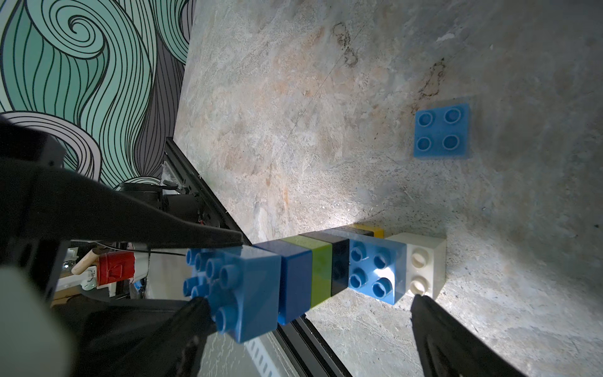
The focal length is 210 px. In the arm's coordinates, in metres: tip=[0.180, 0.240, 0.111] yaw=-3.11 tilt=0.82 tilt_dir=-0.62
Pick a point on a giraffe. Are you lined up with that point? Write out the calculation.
Giraffe: pixel (329, 267)
Where the gripper would land if lowered vertically: (362, 271)
Error right in the image ≈ -0.011 m
Error up in the image ≈ 0.005 m
Image right, in the arm's axes = (cos(yaw), sin(yaw)) = (cos(-3.11), sin(-3.11)) = (-1.000, -0.032)
Image up, in the arm's axes = (-sin(yaw), cos(yaw)) = (0.032, -1.000)
Move = error right · image right + error up · image up = -0.011 · (-1.000, -0.032) + 0.005 · (0.032, -1.000) = (0.011, -0.005) m
Target = tip + move = (0.180, 0.240) + (0.011, -0.005) = (0.191, 0.235) m
Length of the move = √(0.011² + (-0.005)²) = 0.012 m
Lined up (within 0.02 m)? 0.012 < 0.02, so yes
